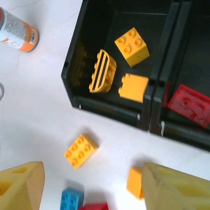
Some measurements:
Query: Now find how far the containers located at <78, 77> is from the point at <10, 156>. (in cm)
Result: 24.1 cm.
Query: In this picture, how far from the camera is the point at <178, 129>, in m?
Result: 0.213 m.
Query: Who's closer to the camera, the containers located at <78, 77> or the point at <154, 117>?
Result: The point at <154, 117>.
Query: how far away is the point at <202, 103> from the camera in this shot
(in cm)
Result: 22.5 cm.
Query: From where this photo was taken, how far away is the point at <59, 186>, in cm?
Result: 31.6 cm.
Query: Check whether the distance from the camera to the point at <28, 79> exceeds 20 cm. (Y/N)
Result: Y.
